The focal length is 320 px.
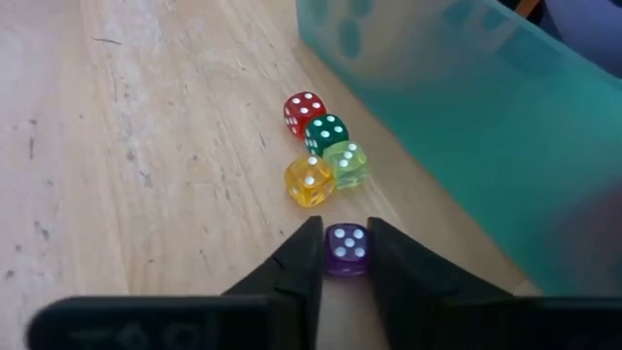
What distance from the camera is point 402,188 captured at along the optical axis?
13.1 centimetres

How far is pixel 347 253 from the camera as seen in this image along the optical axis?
0.099 meters

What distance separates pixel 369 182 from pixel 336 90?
53 mm

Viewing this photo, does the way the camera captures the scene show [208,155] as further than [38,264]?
Yes

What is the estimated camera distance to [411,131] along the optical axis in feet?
0.424

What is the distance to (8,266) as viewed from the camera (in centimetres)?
9.7

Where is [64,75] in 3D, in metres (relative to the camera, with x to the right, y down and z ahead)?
(-0.111, -0.046, 0.139)

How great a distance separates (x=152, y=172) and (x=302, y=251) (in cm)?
7.5

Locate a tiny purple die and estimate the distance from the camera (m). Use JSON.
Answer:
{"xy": [346, 242], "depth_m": 0.101}

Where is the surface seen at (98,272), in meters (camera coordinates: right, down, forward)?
(-0.068, 0.030, 0.099)

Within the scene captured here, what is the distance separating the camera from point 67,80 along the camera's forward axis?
137 mm

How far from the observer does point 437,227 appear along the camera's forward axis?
0.124 meters

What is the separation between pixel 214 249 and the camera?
0.108m

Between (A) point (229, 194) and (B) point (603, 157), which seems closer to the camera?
(B) point (603, 157)

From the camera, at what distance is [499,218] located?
109 mm

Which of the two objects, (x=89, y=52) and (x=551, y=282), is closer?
(x=551, y=282)

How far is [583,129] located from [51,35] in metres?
0.212
